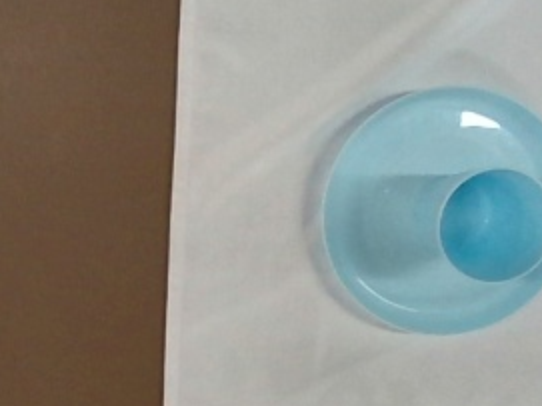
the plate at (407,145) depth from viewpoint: 24 inches
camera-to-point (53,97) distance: 23 inches
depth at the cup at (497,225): 23 inches
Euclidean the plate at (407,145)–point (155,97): 8 inches
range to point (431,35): 24 inches
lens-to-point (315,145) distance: 24 inches
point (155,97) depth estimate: 23 inches
